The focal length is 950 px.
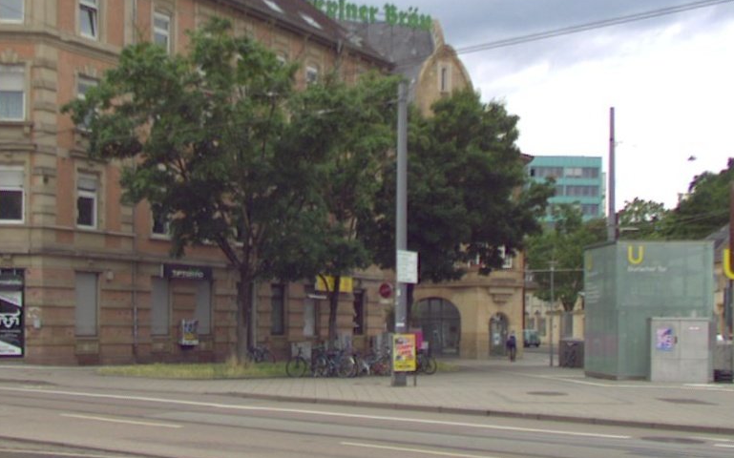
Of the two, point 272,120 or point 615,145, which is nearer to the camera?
point 272,120

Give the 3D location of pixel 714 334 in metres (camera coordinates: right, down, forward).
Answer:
(9.80, 3.00, 28.61)

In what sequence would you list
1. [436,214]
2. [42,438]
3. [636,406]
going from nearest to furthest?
[42,438] < [636,406] < [436,214]

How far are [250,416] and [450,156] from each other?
2394 centimetres

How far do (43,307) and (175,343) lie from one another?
6994 mm

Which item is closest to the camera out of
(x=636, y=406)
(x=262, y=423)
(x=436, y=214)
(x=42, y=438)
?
(x=42, y=438)

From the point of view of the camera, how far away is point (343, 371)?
30.2m

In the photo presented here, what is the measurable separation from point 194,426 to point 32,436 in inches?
116

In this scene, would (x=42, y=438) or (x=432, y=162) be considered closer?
(x=42, y=438)

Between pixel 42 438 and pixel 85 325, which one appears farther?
pixel 85 325

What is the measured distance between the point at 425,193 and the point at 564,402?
18.0 metres

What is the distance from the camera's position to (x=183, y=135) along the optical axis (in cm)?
2664

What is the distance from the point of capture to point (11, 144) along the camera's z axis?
32.8 m

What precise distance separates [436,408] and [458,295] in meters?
41.8

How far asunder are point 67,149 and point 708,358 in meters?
22.2

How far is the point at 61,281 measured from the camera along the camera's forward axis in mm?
33335

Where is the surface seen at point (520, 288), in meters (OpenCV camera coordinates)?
(9.32, 3.68, 60.73)

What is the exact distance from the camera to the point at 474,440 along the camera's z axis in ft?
44.3

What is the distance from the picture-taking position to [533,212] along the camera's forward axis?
4405cm

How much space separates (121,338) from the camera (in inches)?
1402

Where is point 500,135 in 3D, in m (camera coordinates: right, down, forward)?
(5.26, -3.59, 40.05)

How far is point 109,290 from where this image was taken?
35180mm

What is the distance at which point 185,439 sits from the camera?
12793mm
